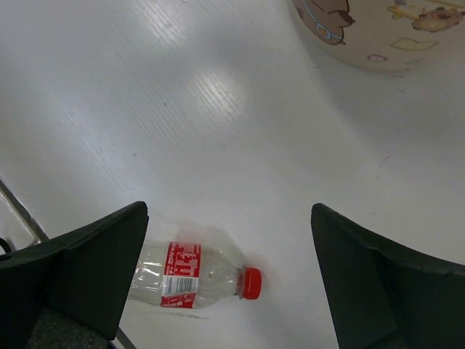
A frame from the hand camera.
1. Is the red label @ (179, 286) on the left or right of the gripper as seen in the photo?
left
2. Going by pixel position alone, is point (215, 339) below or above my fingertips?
below
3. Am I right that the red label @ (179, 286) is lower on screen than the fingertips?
yes
